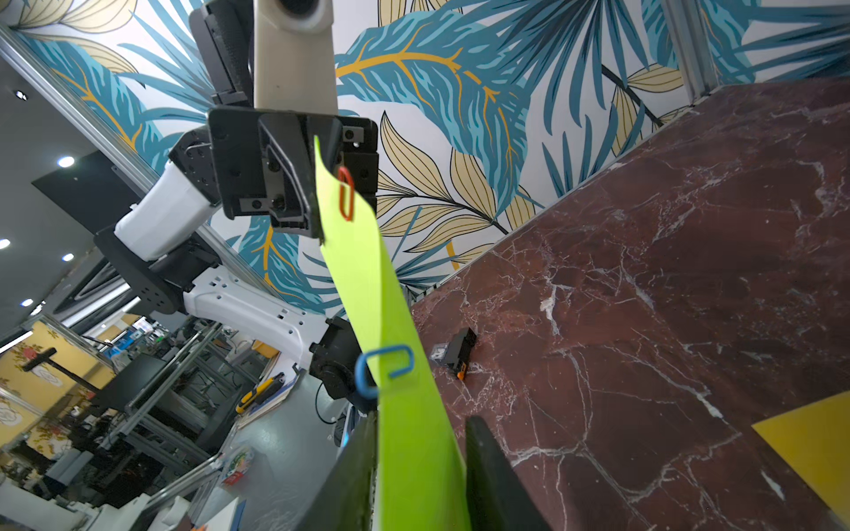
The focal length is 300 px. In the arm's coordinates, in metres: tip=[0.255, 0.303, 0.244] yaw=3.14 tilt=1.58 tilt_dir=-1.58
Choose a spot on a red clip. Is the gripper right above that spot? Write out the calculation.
Red clip: pixel (345, 193)
Spot straight below the gripper: below the picture
Gap right in the picture ≈ 0.013 m
Gap up in the picture ≈ 0.040 m
Picture right, in the arm's axes = (cos(yaw), sin(yaw)) = (cos(3.14), sin(3.14)) = (-1.000, 0.002)
Picture up, in the arm's axes = (-sin(yaw), cos(yaw)) = (-0.002, -1.000)
Move = gap right × picture right + gap up × picture up = 0.013 × (-1.000, 0.002) + 0.040 × (-0.002, -1.000) = (-0.013, -0.040) m
New position = tip + move = (0.255, 0.303) + (-0.013, -0.040) = (0.242, 0.263) m
Distance to move = √((-0.013)² + (-0.040)²) = 0.042 m
Lined up (within 0.02 m)? 0.042 ≥ 0.02, so no
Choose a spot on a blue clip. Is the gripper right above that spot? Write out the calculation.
Blue clip: pixel (385, 367)
Spot straight below the gripper: below the picture
Gap right in the picture ≈ 0.010 m
Gap up in the picture ≈ -0.005 m (measured in the arm's xy plane; from this camera angle, the point appears above the landing spot)
Picture right, in the arm's axes = (cos(yaw), sin(yaw)) = (cos(3.14), sin(3.14)) = (-1.000, 0.002)
Picture up, in the arm's axes = (-sin(yaw), cos(yaw)) = (-0.002, -1.000)
Move = gap right × picture right + gap up × picture up = 0.010 × (-1.000, 0.002) + (-0.005) × (-0.002, -1.000) = (-0.010, 0.005) m
New position = tip + move = (0.255, 0.303) + (-0.010, 0.005) = (0.245, 0.308) m
Distance to move = √((-0.010)² + 0.005²) = 0.011 m
Lined up (within 0.02 m)? 0.011 < 0.02, so yes
